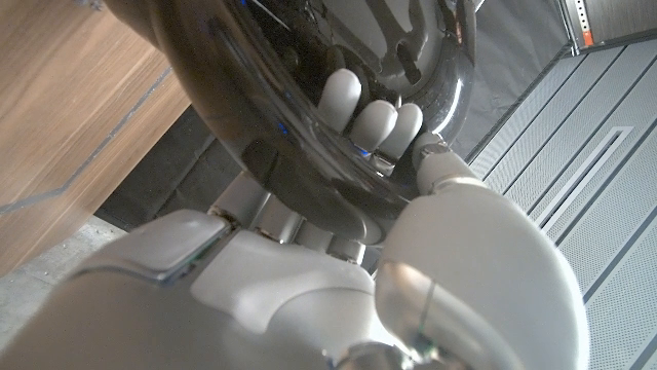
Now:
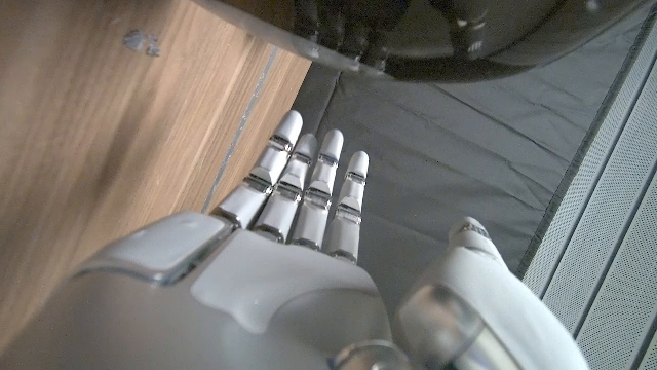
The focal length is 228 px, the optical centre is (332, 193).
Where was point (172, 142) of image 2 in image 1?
[97, 71]
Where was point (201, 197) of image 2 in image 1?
[115, 120]
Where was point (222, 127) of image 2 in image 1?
[150, 65]
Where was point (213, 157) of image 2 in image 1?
[135, 88]
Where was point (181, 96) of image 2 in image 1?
[114, 37]
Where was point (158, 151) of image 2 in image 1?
[81, 77]
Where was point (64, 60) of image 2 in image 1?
out of view
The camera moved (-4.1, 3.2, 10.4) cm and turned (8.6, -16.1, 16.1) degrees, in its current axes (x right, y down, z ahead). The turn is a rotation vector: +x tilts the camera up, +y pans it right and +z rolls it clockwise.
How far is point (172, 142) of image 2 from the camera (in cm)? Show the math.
Same point in image 1: (97, 71)
Lens distortion: small, but non-square pixels can throw off triangulation
Estimated depth: about 22.4 cm
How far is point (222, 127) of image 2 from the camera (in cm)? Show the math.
Same point in image 1: (150, 65)
Lens distortion: small, but non-square pixels can throw off triangulation
Estimated depth: about 30.7 cm
